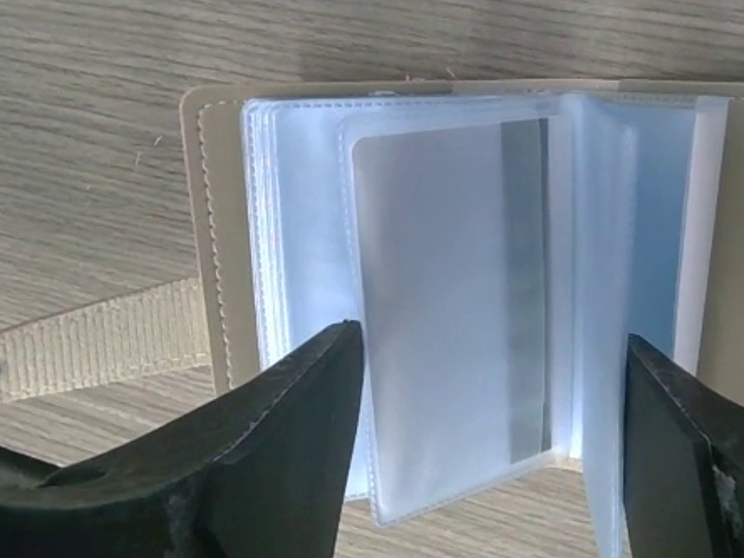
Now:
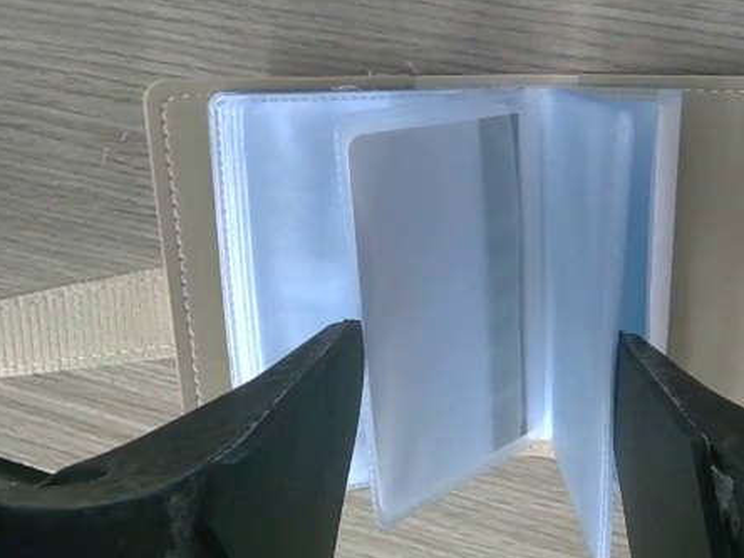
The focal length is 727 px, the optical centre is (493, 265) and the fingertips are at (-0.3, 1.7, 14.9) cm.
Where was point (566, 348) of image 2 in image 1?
[592, 362]
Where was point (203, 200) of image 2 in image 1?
[237, 207]
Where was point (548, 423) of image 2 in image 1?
[577, 438]
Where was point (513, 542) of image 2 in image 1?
[547, 556]
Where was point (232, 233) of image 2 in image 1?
[263, 241]
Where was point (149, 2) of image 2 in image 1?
[184, 5]
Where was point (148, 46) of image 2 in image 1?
[181, 49]
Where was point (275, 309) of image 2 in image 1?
[306, 316]
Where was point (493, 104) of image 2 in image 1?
[523, 109]
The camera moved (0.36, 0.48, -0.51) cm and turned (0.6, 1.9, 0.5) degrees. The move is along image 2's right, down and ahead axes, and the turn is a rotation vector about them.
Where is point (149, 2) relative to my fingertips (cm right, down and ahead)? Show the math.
Match in image 1: (184, 5)
Lens distortion: small
Corrected for the turn = (184, 5) rotated by (-0.6, -1.9, -0.5) degrees = (154, 13)
Shift in y = 13 − 2 = 11 px
Pixels from centre = 13 − 265 = -252 px
Depth = (focal length × move down − pixels from centre × move ahead) ÷ shift = (727 × 0.48 − (-252) × (-0.51)) ÷ 11 = (348.96 − 128.52) ÷ 11 = 220.44 ÷ 11 = 20.0 cm
Right of the camera ≈ -9.6 cm
Down from the camera ≈ -7.3 cm
From the fingertips = (right, down, depth) − fingertips = (-9.6, -7.3, 20.0) − (-0.3, 1.7, 14.9) = (-9.3, -9.0, 5.1) cm
Would closing now pinch that exact spot? no
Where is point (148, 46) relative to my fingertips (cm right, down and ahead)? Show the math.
Match in image 1: (181, 49)
Lens distortion: small, but the point shifts too little to triangulate reliably
Depth by eye ≈ 20.0 cm
Right of the camera = (x − centre x) × depth ÷ focal length = (148 − 493) × 20.0 ÷ 727 = -9.5 cm
Down from the camera = (y − centre y) × depth ÷ focal length = (46 − 265) × 20.0 ÷ 727 = -6.0 cm
From the fingertips = (right, down, depth) − fingertips = (-9.5, -6.0, 20.0) − (-0.3, 1.7, 14.9) = (-9.2, -7.7, 5.1) cm
Would closing now pinch that exact spot? no
